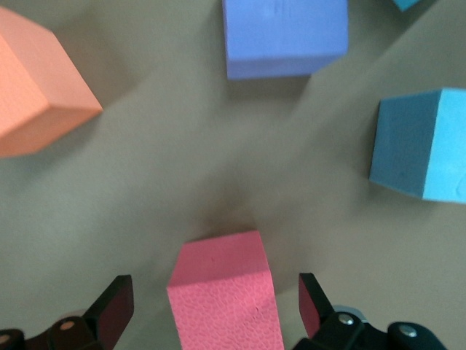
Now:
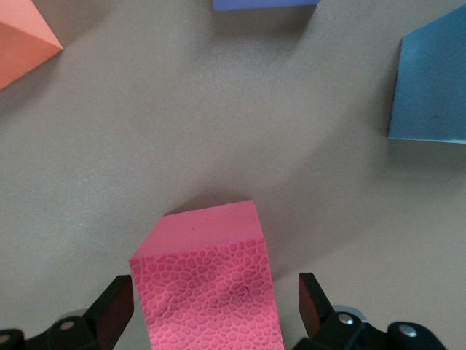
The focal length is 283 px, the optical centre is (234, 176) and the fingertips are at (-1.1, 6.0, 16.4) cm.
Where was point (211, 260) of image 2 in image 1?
[230, 288]
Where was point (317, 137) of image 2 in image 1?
[311, 179]
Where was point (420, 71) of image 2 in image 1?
[392, 133]
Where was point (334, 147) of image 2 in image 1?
[325, 187]
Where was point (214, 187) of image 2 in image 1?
[226, 220]
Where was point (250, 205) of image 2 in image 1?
[257, 237]
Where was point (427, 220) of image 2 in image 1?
[401, 245]
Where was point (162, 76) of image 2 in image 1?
[184, 130]
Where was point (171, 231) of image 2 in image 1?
[195, 260]
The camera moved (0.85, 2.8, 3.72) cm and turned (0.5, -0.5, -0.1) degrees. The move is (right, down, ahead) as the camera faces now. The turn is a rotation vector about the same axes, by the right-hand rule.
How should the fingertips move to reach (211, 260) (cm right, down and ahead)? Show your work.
Same point in image 1: (230, 288)
Lens distortion: small
With the camera's turn undone = (230, 288) rotated by (-0.5, 0.5, 0.1) degrees = (232, 291)
Parallax in y = 291 - 260 = 31 px
Pixels from centre = 291 - 176 = 115 px
Depth = (focal length × move down - pixels from centre × move ahead) / parallax = (283 × 2.8 - 115 × 3.72) / 31 = (792.4 - 427.8) / 31 = 364.6 / 31 = 11.8 cm
Right of the camera = (x - centre x) × depth / focal length = (211 - 234) × 11.8 / 283 = -1.0 cm
Down from the camera = (y - centre y) × depth / focal length = (260 - 176) × 11.8 / 283 = 3.5 cm
Offset = (right, down, depth) - fingertips = (-1.0, 3.5, 11.8) - (-1.1, 6.0, 16.4) = (0.1, -2.5, -4.6) cm
Between the fingers? no
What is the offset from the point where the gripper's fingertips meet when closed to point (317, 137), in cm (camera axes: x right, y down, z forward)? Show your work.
Same point in image 1: (311, 179)
Lens distortion: small
With the camera's turn undone = (311, 179) rotated by (-0.5, 0.5, 0.1) degrees = (314, 182)
Parallax in y = 182 - 137 = 45 px
Pixels from centre = 182 - 176 = 6 px
Depth = (focal length × move down - pixels from centre × move ahead) / parallax = (283 × 2.8 - 6 × 3.72) / 45 = (792.4 - 22.32) / 45 = 770.08 / 45 = 17.1 cm
Right of the camera = (x - centre x) × depth / focal length = (317 - 234) × 17.1 / 283 = 5.0 cm
Down from the camera = (y - centre y) × depth / focal length = (137 - 176) × 17.1 / 283 = -2.4 cm
Offset = (right, down, depth) - fingertips = (5.0, -2.4, 17.1) - (-1.1, 6.0, 16.4) = (6.1, -8.4, 0.7) cm
Between the fingers? no
